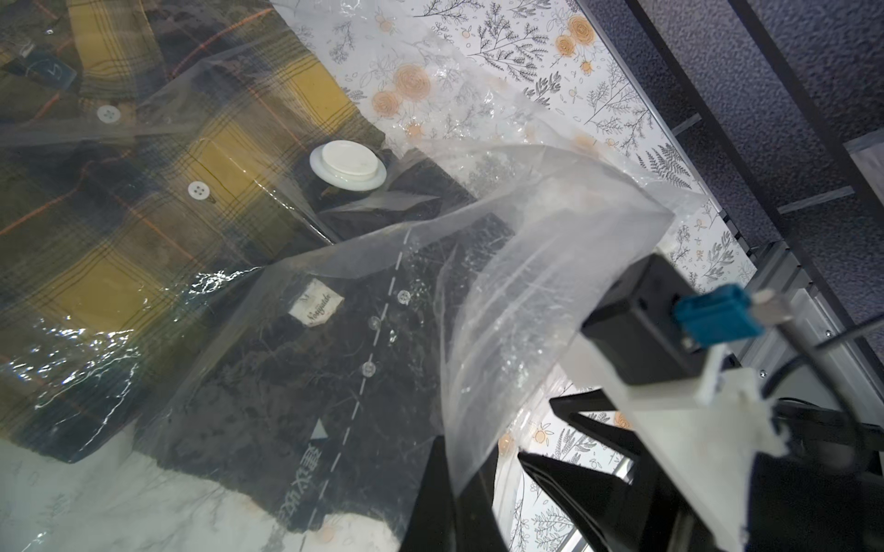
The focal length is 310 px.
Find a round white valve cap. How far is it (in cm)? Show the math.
Pixel: (348, 164)
Edge pixels: (343, 189), (352, 141)
Apparent size = √((352 − 343)² + (189 − 141)²) = 49 px
Actual size ≈ 4.0 cm
Depth = focal length × actual size / apparent size = 310 × 4.0 / 49 = 25.3 cm
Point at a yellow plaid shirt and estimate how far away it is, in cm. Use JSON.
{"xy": [120, 215], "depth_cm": 19.9}
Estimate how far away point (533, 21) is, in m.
0.396
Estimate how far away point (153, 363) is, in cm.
21.2
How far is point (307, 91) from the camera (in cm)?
28.1
